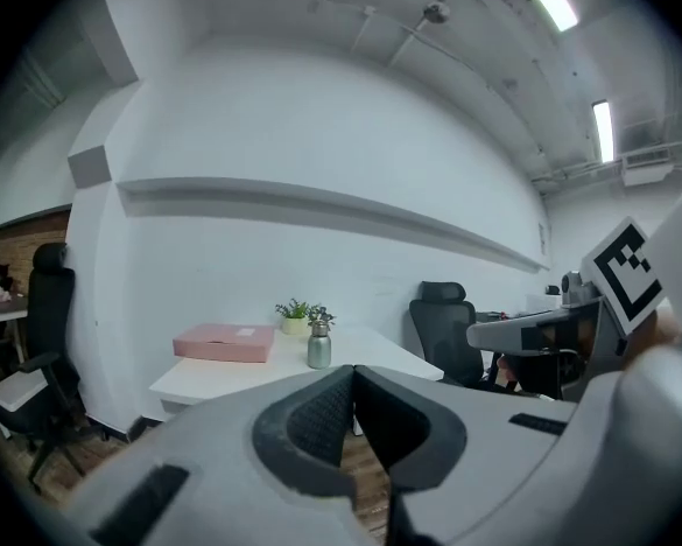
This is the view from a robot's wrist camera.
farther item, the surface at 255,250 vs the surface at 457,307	surface at 457,307
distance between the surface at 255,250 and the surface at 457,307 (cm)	131.3
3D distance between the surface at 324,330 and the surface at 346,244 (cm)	62.6
